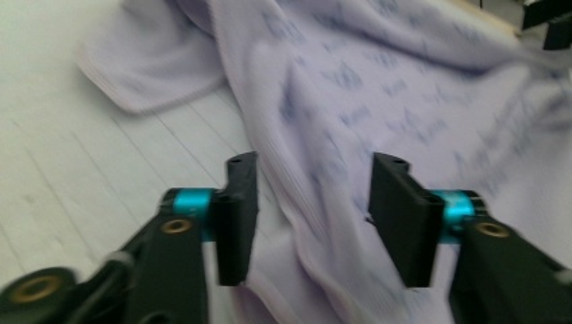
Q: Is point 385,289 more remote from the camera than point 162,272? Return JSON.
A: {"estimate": true}
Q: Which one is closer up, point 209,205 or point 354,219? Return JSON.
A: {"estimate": "point 209,205"}
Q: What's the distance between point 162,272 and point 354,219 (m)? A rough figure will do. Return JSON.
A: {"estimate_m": 0.08}
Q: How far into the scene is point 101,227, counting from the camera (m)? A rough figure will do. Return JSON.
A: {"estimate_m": 0.12}
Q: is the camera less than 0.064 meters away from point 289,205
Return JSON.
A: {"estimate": false}
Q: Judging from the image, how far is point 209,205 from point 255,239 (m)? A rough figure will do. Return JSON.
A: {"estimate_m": 0.05}
